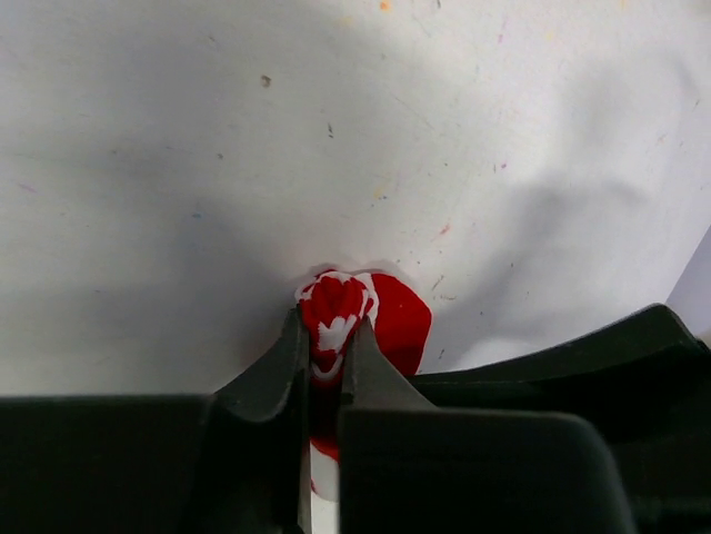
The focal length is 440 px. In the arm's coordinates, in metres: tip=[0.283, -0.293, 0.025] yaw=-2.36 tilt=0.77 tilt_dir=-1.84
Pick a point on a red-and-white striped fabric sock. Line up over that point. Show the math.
Red-and-white striped fabric sock: at (337, 300)
Where the gripper would land: (311, 302)
Gap right in the image ≈ -0.004 m
Gap up in the image ≈ 0.014 m
Image right, in the arm's axes = (cos(yaw), sin(yaw)) = (cos(-2.36), sin(-2.36)) = (-0.710, -0.704)
Image up, in the arm's axes = (-sin(yaw), cos(yaw)) = (0.704, -0.710)
Move = gap right × image right + gap up × image up = -0.004 × (-0.710, -0.704) + 0.014 × (0.704, -0.710) = (0.013, -0.007) m
Target = tip + move = (0.283, -0.293) + (0.013, -0.007) = (0.296, -0.300) m
Length of the move = √(0.013² + (-0.007)²) = 0.015 m
Lined up before moving (within 0.02 m)? 0.015 < 0.02, so yes
